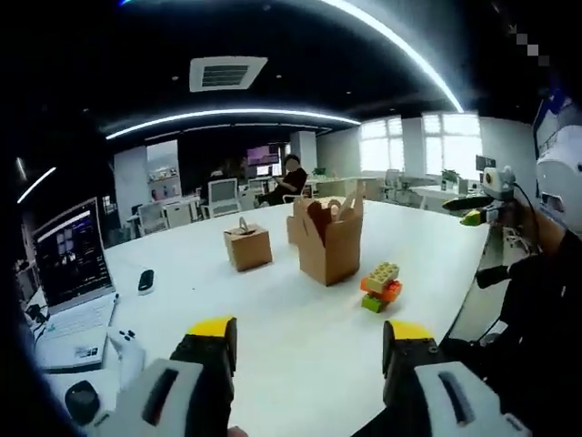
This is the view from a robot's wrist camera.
Compared to the point at column 319, row 303, how much farther from the lens is the point at column 150, row 190 (centimetres)?
248.9 centimeters.
how far away is the closed paper box seen at column 248, row 247 from the camera in this shot
Answer in centimetres.
43.8 centimeters.
Give me the depth of the white table seen at column 300, row 337. Answer in centimetres.
24.5 centimeters.
Depth-wise, the small dark remote seen at column 145, row 280 or the point at column 269, row 390: which comes first?
The point at column 269, row 390.
What depth would a depth sensor at the camera report for the opened paper box seen at column 329, row 241 (centimetres)?
33.4 centimeters.
